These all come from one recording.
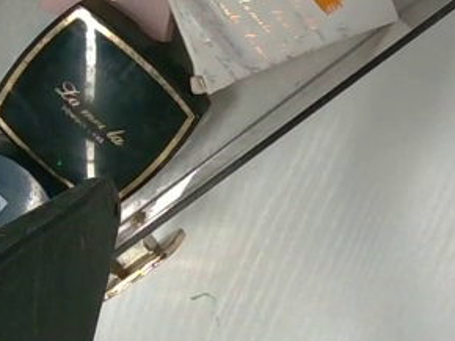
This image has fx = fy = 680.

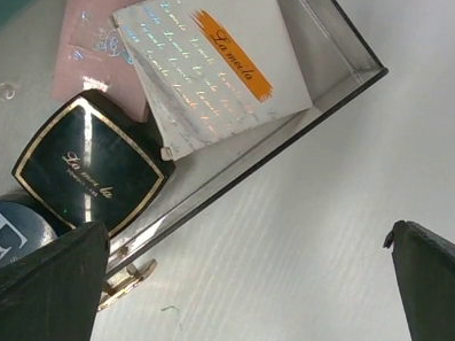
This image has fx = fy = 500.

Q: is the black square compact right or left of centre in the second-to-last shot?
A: left
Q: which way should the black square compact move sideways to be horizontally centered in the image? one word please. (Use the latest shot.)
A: right
